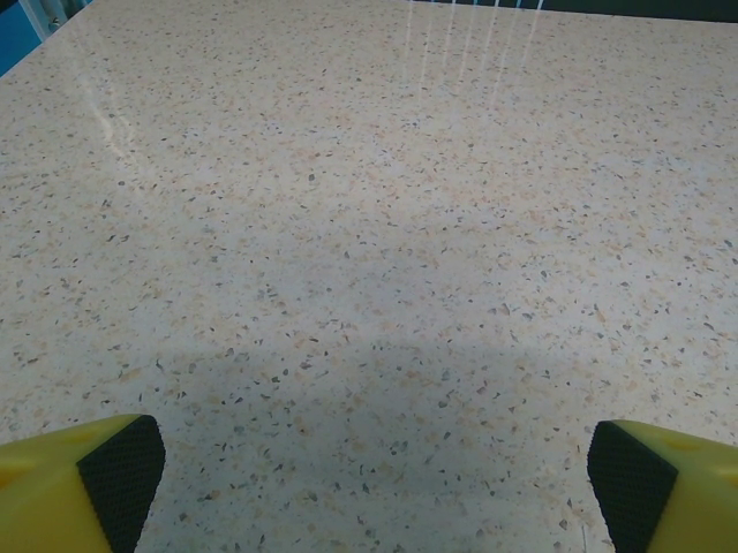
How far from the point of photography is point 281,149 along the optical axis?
26.2 centimetres

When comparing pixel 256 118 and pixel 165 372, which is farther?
pixel 256 118

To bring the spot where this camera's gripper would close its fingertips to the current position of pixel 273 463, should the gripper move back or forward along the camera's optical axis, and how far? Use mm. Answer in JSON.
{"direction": "forward", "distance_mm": 60}

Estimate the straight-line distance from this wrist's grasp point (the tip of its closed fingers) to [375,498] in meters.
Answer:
0.067

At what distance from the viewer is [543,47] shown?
13.90 inches

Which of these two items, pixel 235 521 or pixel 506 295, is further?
pixel 506 295

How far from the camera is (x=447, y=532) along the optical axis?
141 mm

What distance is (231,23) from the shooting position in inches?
14.51

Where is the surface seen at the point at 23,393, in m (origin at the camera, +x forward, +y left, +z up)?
(0.166, 0.129, -0.044)

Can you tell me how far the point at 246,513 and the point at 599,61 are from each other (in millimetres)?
381

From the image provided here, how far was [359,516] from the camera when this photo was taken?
144 millimetres

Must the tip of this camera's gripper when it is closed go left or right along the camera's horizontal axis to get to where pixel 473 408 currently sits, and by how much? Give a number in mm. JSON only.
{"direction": "right", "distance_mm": 38}

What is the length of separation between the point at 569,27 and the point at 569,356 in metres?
0.328

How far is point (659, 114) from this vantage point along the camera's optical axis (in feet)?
0.978

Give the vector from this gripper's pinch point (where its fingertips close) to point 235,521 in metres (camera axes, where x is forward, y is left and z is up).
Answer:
(0.049, 0.044, -0.044)

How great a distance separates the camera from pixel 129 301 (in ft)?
0.633

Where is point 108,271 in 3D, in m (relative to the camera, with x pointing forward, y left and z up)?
(0.203, 0.119, 0.002)

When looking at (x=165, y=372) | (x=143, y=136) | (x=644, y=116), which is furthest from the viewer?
(x=644, y=116)

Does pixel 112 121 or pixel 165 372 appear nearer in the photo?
pixel 165 372

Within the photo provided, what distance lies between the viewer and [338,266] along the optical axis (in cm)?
20.8

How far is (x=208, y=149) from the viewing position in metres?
0.261

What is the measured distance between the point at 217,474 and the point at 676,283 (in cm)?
21.2

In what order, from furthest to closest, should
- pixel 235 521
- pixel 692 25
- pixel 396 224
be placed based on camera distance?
pixel 692 25 → pixel 396 224 → pixel 235 521

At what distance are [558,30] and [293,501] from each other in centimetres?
40.6

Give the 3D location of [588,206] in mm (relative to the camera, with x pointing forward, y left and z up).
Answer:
(238, -117, 37)

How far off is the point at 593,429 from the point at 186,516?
144 mm

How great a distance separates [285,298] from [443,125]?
15.9 cm
